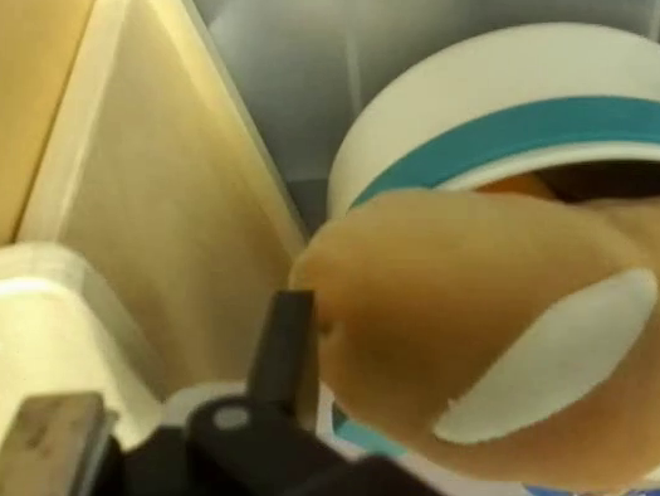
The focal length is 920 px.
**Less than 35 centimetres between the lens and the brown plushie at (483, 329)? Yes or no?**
yes

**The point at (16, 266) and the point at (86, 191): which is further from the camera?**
the point at (86, 191)

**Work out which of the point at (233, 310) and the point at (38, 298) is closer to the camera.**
the point at (38, 298)

